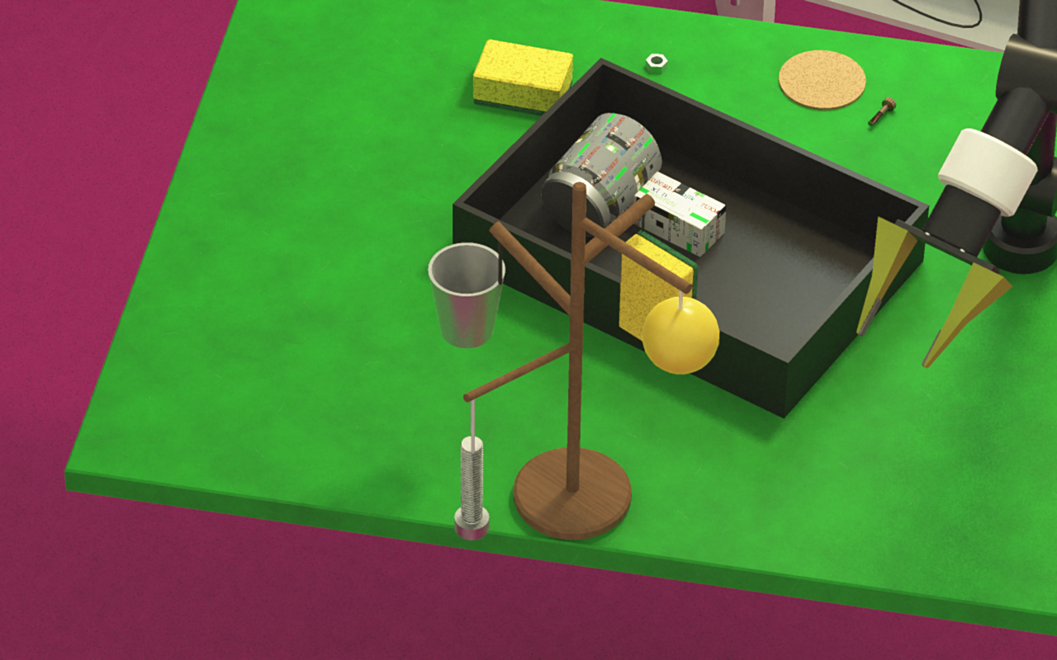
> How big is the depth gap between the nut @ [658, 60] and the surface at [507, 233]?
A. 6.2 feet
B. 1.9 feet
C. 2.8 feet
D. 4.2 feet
B. 1.9 feet
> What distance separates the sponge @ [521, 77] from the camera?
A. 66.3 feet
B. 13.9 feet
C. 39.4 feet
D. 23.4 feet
B. 13.9 feet
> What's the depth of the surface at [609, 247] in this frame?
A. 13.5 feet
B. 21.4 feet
A. 13.5 feet
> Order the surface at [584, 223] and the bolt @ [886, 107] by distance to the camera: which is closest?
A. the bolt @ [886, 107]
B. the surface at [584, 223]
B. the surface at [584, 223]
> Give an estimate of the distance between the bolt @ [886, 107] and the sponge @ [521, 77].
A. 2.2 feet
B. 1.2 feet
B. 1.2 feet
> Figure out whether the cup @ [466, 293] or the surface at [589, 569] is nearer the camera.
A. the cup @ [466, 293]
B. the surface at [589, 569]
A. the cup @ [466, 293]
